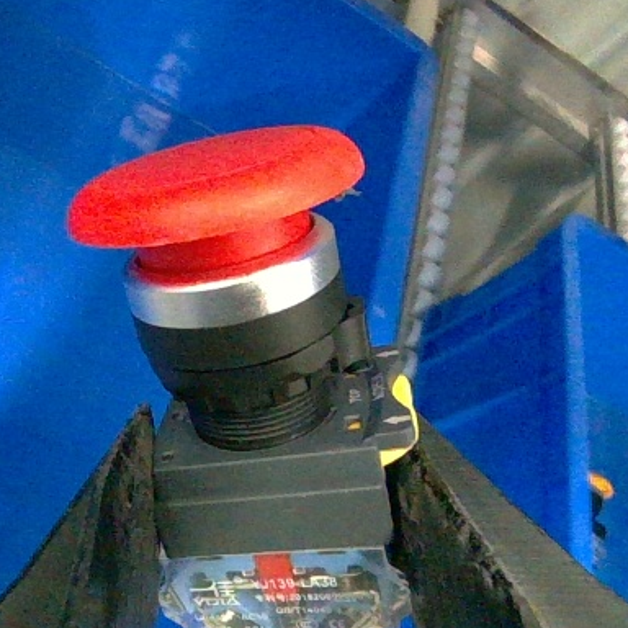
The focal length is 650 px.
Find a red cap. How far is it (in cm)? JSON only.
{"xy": [206, 206], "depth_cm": 7.1}
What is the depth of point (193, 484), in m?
0.08
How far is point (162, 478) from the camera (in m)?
0.08
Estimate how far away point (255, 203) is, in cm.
7.2
